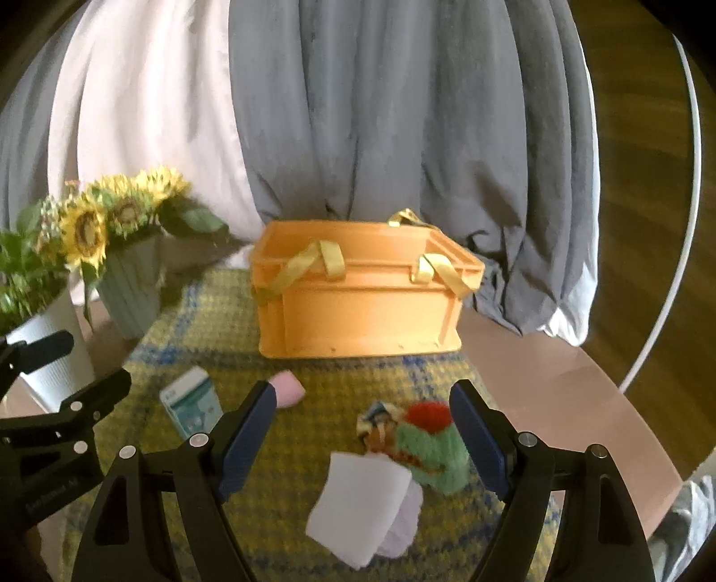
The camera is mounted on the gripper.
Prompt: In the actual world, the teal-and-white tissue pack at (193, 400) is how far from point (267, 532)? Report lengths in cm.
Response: 13.2 centimeters

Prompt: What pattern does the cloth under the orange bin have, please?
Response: A checked or plaid pattern

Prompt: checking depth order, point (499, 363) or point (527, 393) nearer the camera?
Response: point (527, 393)

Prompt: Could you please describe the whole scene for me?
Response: An orange bin with gold ribbon on it stands on a checked cloth, with grey and pale curtains hanging behind. In front of it lie a teal-and-white pack, a small pink item, a white cloth or sheet and a colourful soft-looking item with red and green parts. Sunflowers and other plants in pots stand on the left, and dark gripper parts reach in from the bottom and left edges.

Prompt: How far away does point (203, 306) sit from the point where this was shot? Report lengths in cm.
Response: 43.2 centimeters

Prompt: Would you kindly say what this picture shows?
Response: It shows a gripper's view of a tabletop with an orange bin, a few small items on a cloth and potted sunflowers in front of curtains.

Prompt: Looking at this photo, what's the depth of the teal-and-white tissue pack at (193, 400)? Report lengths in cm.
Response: 20.3 centimeters

